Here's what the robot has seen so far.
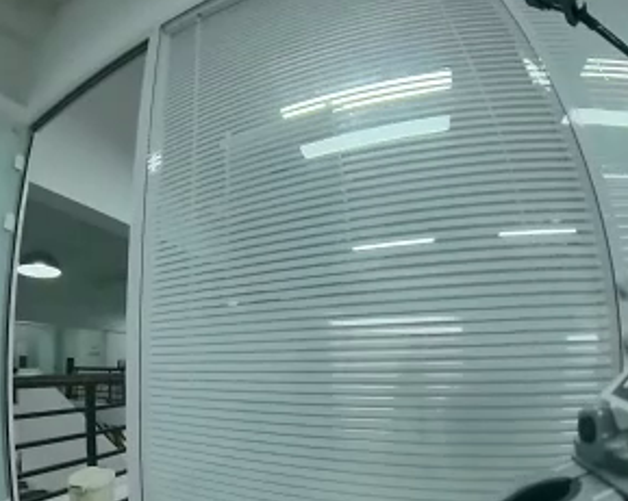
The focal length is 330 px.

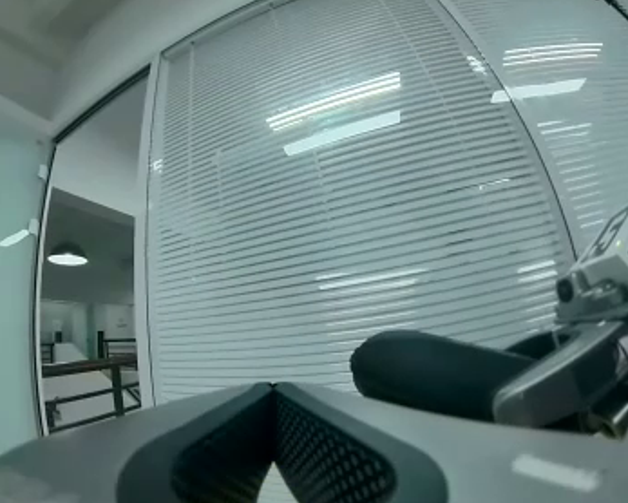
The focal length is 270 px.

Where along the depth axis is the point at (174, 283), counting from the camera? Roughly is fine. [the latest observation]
around 71 cm
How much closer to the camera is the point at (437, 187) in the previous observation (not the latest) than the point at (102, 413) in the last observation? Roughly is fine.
62 cm
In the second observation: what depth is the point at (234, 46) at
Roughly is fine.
around 85 cm
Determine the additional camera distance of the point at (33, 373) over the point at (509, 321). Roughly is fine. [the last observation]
around 31 cm
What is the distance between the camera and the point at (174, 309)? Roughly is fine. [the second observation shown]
around 70 cm
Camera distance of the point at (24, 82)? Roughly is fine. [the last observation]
around 94 cm
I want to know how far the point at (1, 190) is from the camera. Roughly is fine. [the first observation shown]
around 111 cm
